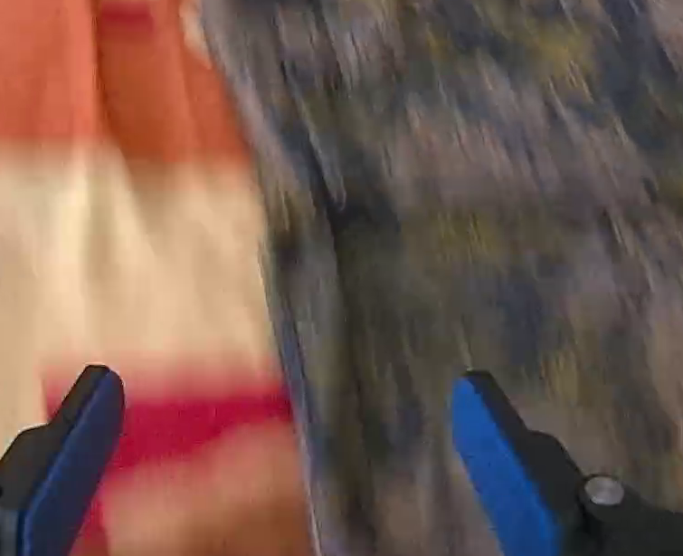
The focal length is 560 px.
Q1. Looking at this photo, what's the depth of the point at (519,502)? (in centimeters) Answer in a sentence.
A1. Measured from the camera, the point at (519,502) is 8.0 cm away.

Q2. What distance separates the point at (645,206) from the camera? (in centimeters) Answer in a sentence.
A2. The estimated depth of the point at (645,206) from the camera is 28.3 cm.

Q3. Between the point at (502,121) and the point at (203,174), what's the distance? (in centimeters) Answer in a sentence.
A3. Between the point at (502,121) and the point at (203,174), the distance is 15.4 cm.

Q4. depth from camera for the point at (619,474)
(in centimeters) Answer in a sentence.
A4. In this image, the depth of the point at (619,474) is roughly 20.4 cm.

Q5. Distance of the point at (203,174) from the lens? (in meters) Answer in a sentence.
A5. The camera is separated from the point at (203,174) by 0.219 m.

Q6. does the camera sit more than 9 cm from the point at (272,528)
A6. yes

